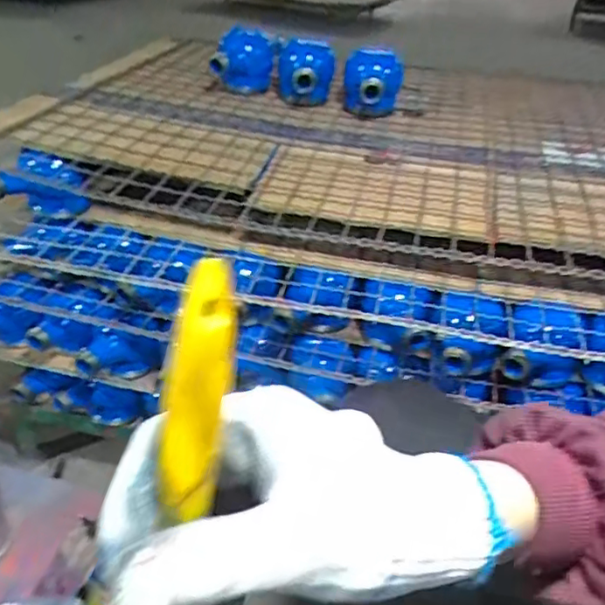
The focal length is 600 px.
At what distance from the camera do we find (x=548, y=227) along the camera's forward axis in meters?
0.651

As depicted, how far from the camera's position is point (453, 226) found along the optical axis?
65.2cm

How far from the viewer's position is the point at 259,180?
69.7 centimetres

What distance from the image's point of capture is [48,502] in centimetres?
59.0

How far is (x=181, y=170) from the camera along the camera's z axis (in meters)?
0.696

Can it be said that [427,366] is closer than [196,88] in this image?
Yes

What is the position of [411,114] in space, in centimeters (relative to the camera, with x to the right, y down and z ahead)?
(17.1, -29.5, 95.0)

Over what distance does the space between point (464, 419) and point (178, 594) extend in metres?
0.333

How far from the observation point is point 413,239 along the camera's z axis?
2.216 ft

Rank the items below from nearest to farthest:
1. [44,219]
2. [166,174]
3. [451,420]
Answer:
[451,420], [166,174], [44,219]

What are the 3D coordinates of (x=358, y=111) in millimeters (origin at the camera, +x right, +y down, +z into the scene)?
(80, -275, 869)

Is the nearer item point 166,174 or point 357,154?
point 166,174

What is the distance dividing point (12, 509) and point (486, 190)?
609 mm

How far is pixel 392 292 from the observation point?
700 millimetres

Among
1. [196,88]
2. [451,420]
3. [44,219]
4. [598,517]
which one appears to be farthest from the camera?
[196,88]

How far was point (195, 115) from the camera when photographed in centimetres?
86.4

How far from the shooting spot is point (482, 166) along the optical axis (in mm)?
769

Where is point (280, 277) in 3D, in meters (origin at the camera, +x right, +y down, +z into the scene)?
(-0.026, -0.029, 0.714)

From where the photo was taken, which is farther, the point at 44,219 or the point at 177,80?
the point at 177,80

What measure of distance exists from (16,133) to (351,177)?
409 mm

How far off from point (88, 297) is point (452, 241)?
471 mm

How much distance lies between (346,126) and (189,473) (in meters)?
0.760

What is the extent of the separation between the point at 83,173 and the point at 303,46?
366mm
